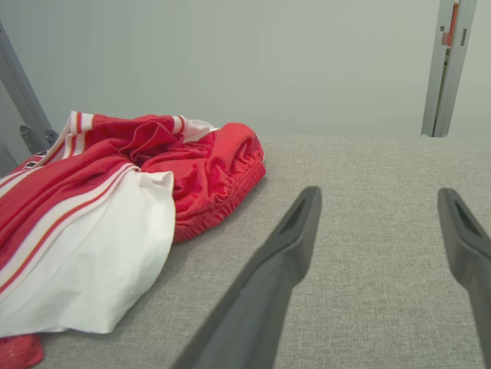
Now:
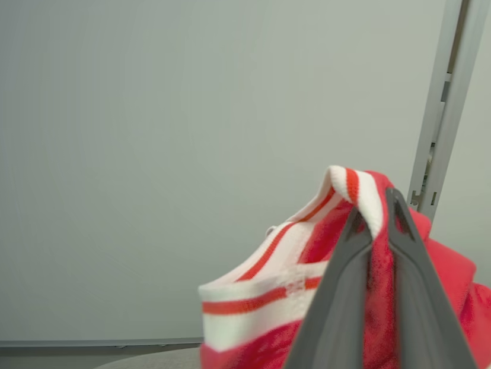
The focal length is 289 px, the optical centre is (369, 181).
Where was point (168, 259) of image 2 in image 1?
[223, 99]
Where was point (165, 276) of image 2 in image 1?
[222, 117]
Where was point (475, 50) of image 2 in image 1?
out of view
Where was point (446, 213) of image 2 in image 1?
[481, 51]
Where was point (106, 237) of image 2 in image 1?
[171, 77]
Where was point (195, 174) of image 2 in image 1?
[237, 8]
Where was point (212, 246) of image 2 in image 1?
[258, 86]
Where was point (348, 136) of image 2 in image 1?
out of view
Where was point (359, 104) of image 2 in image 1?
out of view
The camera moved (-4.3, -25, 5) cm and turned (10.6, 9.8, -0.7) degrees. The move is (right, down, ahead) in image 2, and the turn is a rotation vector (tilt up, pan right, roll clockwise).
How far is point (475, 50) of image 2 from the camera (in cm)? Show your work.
In image 1: out of view, so can't triangulate
Depth by eye: about 56.6 cm
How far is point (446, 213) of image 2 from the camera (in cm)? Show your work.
In image 1: (481, 51)
Lens distortion: small
Without the rotation = (481, 51) rotated by (-10.6, -9.8, 0.7) degrees = (423, 116)
Shift in y = 116 - 213 = -97 px
Pixels from centre = 116 - 181 = -65 px
Depth = (focal length * move down - pixels from centre * move ahead) / shift = (289 * (-25) - (-65) * 5) / (-97) = (-7225 - (-325)) / (-97) = -6900 / (-97) = 71.1 cm
